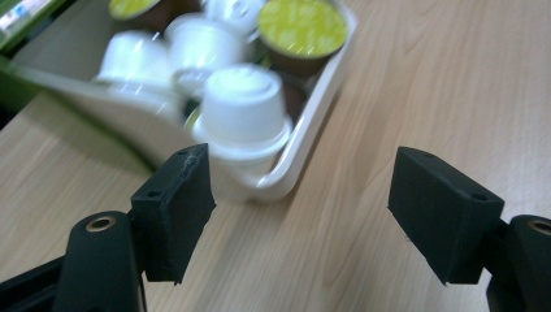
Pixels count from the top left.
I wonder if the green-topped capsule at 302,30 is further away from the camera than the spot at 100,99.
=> Yes
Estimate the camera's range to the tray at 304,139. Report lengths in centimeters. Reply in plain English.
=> The depth of the tray at 304,139 is 14.4 cm.
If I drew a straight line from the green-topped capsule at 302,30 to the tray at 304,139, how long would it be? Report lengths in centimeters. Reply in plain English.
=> From the green-topped capsule at 302,30 to the tray at 304,139 it is 6.5 cm.
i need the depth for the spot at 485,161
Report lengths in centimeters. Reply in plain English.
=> The range from the camera to the spot at 485,161 is 16.0 cm.
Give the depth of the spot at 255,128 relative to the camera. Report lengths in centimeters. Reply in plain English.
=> The distance between the lens and the spot at 255,128 is 13.4 cm.
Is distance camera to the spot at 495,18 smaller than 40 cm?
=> Yes
